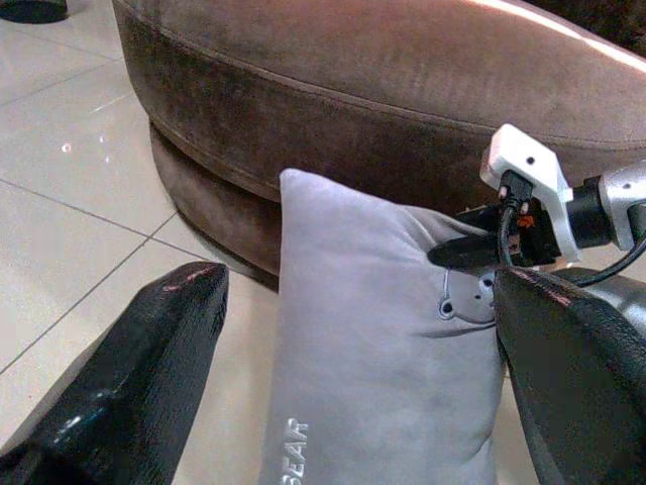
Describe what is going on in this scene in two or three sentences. A soft grey pillow stands on a light tiled floor, leaning near a large brown upholstered piece of furniture. A robotic gripper with black fingers and a white bracket reaches in from the right and is at the pillow's upper corner. Two dark, shiny jaws, probably belonging to the camera's own gripper, frame the bottom of the view.
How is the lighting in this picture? The scene is brightly lit, with glare and reflections on the shiny surfaces.
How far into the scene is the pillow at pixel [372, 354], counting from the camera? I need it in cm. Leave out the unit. 31.9
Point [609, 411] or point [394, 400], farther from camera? point [394, 400]
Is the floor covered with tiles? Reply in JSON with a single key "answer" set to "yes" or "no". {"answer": "yes"}
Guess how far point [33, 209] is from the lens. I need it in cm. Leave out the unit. 71.5
